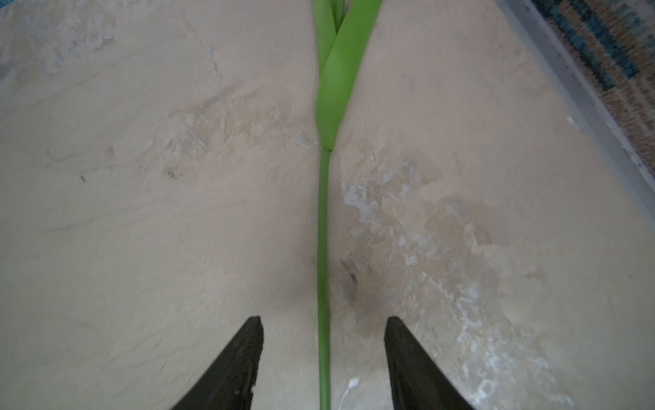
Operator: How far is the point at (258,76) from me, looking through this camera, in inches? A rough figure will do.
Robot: About 6 inches from the camera.
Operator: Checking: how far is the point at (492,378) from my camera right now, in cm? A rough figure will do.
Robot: 11 centimetres.
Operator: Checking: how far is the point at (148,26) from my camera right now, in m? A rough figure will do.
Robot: 0.16 metres.
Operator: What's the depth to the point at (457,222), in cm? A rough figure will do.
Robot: Approximately 12 centimetres.
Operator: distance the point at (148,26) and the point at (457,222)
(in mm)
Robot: Somewhere around 233 millimetres.
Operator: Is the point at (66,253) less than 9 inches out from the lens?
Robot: Yes
